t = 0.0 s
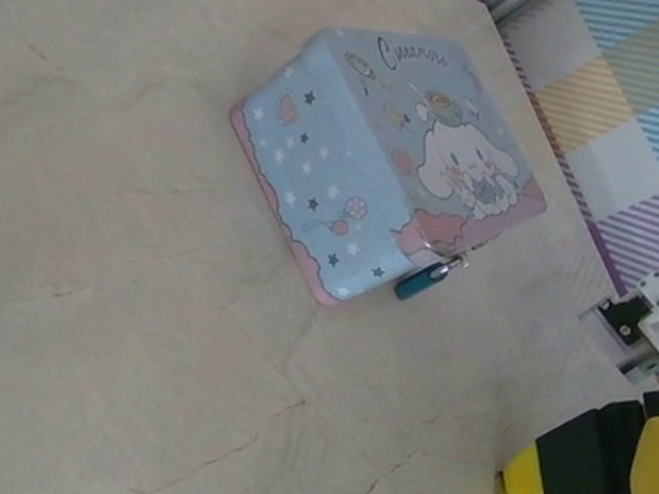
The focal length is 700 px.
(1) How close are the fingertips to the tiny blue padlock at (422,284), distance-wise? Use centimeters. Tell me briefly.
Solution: Approximately 33.7 cm.
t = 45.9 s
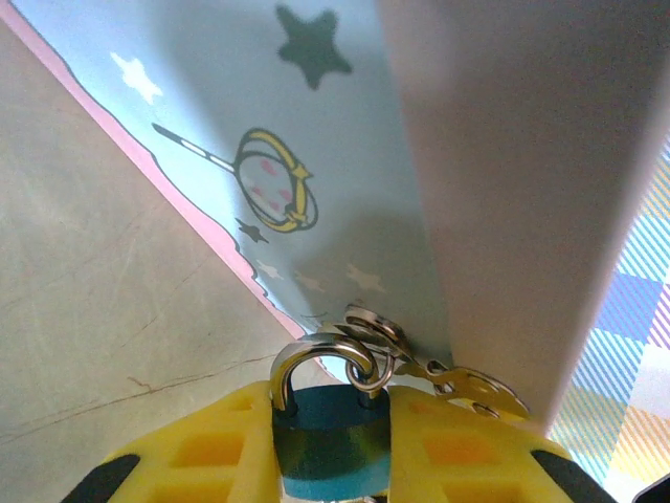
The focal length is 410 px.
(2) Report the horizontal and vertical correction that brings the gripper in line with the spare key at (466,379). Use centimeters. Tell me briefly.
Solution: About 2.4 cm right and 1.9 cm up.
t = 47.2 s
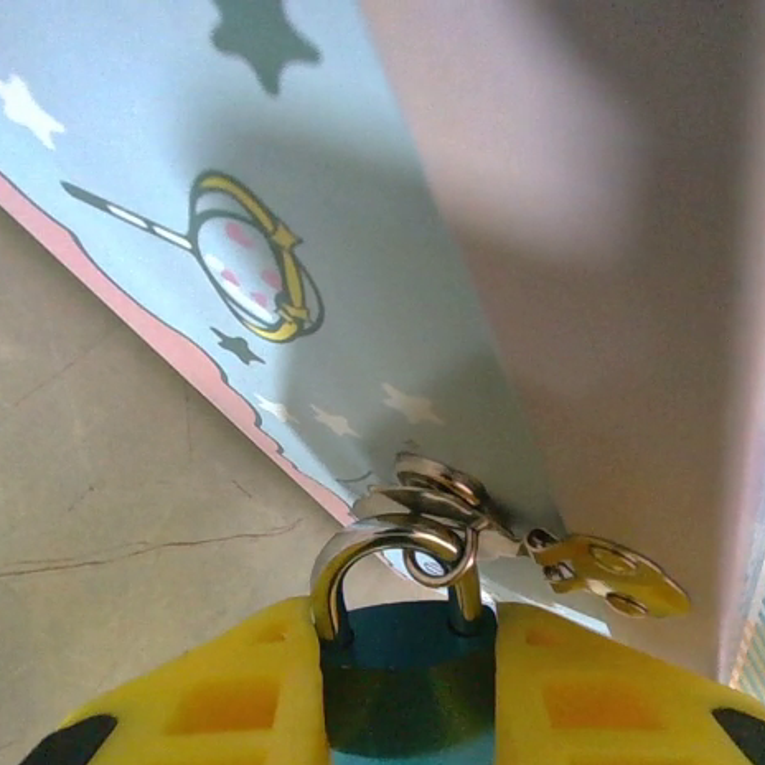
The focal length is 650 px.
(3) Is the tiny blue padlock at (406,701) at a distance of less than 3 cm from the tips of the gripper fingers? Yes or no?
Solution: Yes
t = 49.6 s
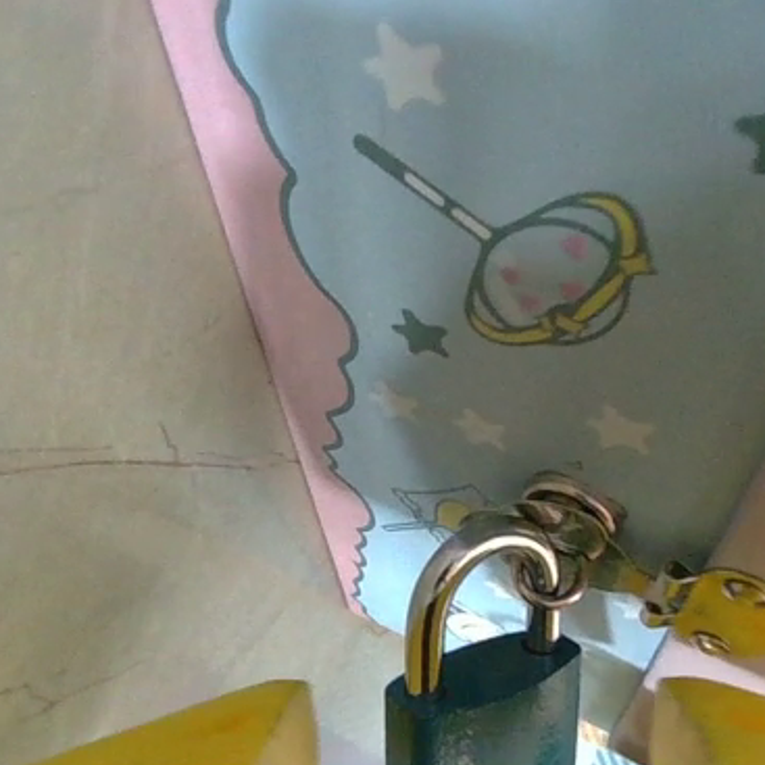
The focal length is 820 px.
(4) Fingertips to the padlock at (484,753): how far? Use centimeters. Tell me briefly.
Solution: About 0.4 cm.
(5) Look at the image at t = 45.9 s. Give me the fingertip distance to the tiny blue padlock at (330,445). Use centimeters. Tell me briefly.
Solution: 1.8 cm.
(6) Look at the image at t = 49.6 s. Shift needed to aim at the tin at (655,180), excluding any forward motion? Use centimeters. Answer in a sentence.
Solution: You'd go 1.2 cm right and 6.2 cm up.
